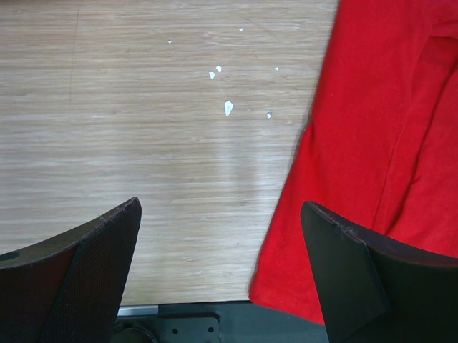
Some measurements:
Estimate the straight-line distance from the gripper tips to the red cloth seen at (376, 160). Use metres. Roughly 0.245m.
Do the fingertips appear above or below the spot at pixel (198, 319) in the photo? The fingertips appear above the spot at pixel (198, 319) in the photo.
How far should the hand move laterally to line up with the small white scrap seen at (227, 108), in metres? It's 0.003m right.
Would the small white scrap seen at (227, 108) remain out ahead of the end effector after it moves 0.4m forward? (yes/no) No
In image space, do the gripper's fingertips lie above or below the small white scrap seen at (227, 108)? The gripper's fingertips appear below the small white scrap seen at (227, 108) in the image.
